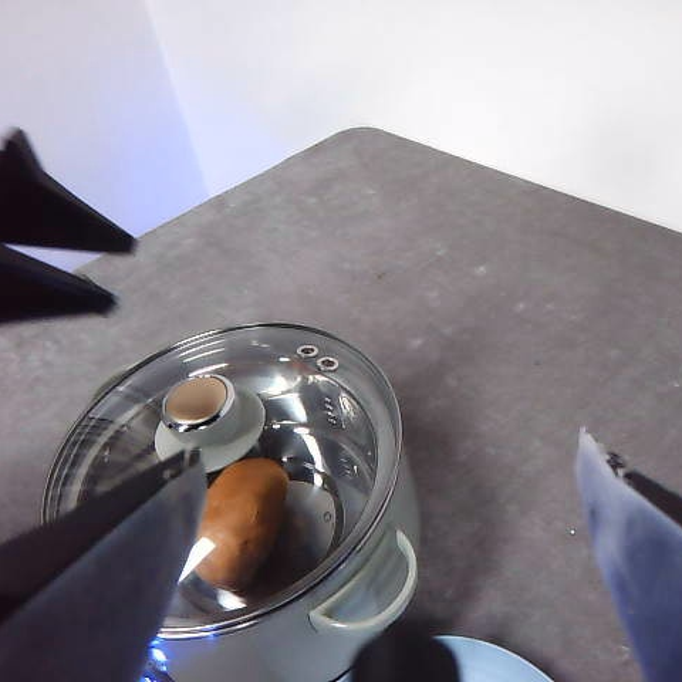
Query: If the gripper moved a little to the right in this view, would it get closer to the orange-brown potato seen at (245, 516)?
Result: No
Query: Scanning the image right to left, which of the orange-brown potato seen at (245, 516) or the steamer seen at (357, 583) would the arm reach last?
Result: The orange-brown potato
